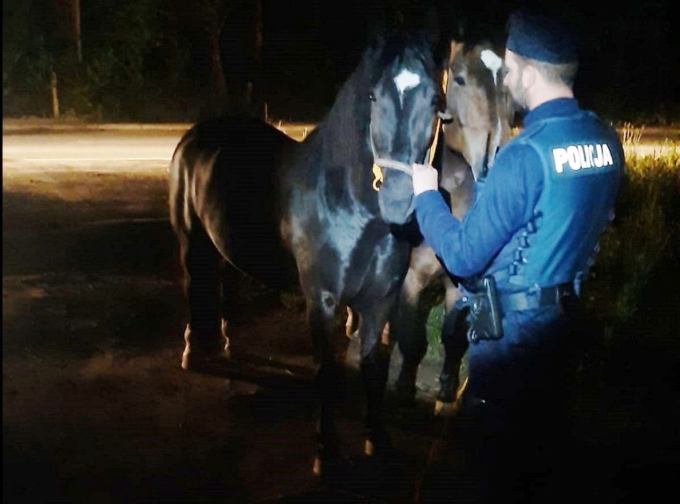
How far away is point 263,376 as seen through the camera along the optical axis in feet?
15.6

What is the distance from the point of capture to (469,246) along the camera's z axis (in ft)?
7.22

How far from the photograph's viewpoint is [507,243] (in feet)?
7.39

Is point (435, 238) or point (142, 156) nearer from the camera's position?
point (435, 238)

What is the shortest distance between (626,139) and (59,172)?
749 cm

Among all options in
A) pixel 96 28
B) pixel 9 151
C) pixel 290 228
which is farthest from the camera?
pixel 96 28

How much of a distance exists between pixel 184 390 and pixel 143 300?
1744 millimetres

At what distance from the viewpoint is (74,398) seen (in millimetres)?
4262

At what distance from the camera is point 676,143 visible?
8.30 metres

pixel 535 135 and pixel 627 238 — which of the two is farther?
pixel 627 238

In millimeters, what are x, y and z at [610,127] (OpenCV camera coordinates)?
(924, -425, 2381)

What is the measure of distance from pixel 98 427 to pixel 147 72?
49.9ft

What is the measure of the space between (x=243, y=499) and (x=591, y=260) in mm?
1990

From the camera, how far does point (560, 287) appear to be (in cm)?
230

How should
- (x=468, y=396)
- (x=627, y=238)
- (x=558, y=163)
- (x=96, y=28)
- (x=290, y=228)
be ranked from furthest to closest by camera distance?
(x=96, y=28), (x=627, y=238), (x=290, y=228), (x=468, y=396), (x=558, y=163)

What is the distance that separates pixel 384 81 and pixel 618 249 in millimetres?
4079

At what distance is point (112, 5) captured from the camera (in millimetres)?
13594

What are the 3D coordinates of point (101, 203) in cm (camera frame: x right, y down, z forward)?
(-312, -63, 912)

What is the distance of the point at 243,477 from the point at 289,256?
1187mm

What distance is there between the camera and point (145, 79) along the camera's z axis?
695 inches

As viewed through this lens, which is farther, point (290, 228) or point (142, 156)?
point (142, 156)

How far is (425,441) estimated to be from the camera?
4047 millimetres

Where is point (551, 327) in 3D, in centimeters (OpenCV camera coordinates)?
(71, 25, 233)
